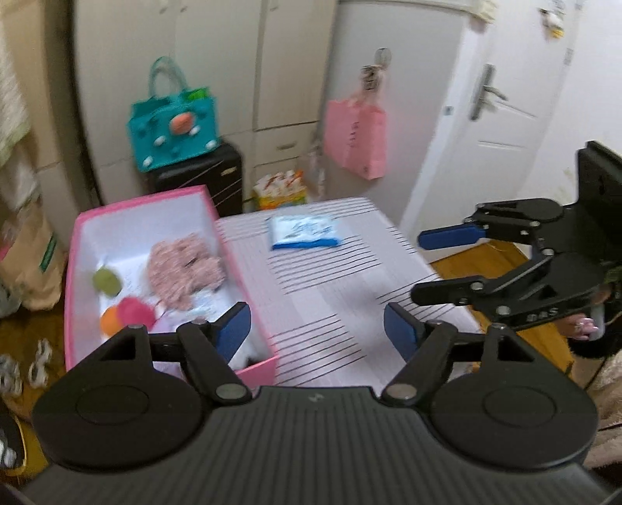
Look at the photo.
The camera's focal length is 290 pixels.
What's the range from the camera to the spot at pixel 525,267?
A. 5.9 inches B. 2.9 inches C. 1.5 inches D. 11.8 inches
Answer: A
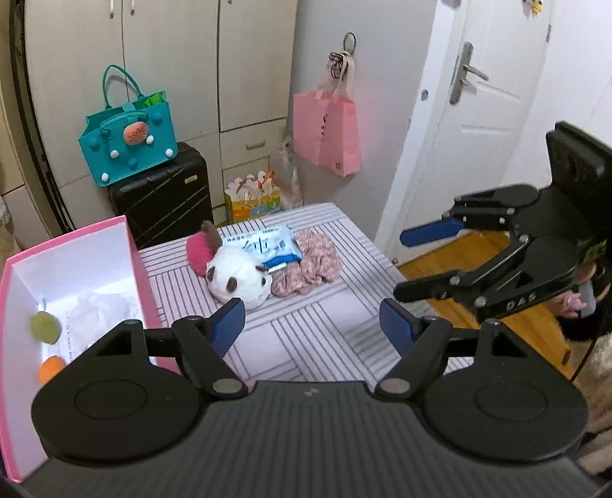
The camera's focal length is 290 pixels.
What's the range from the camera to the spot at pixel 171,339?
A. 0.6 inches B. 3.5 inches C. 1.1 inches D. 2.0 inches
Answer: B
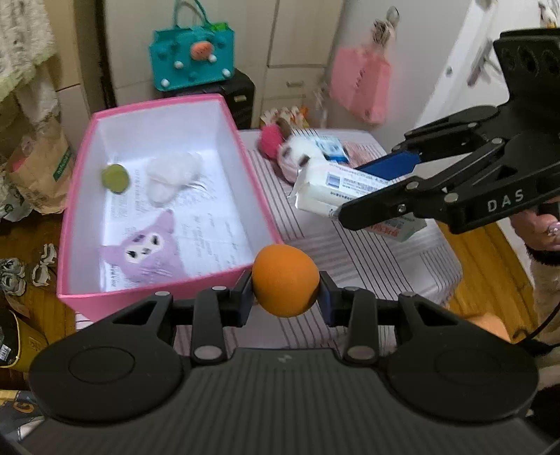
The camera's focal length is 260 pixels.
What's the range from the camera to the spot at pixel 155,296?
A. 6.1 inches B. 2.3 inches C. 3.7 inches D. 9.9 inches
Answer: C
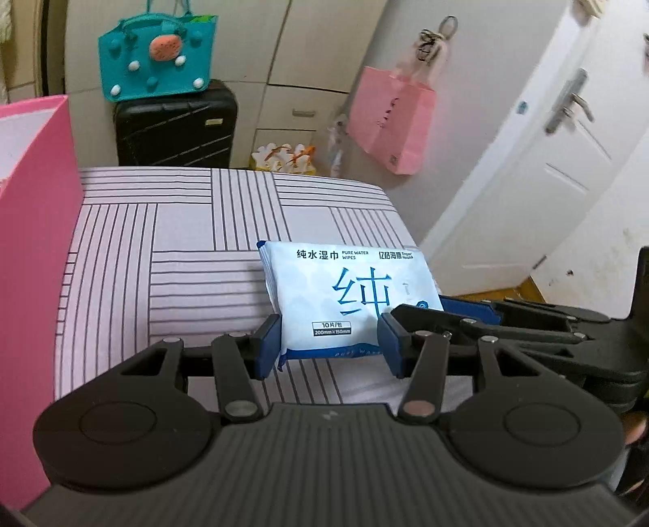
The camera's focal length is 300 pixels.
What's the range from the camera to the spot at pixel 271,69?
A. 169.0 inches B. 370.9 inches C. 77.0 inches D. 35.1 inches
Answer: D
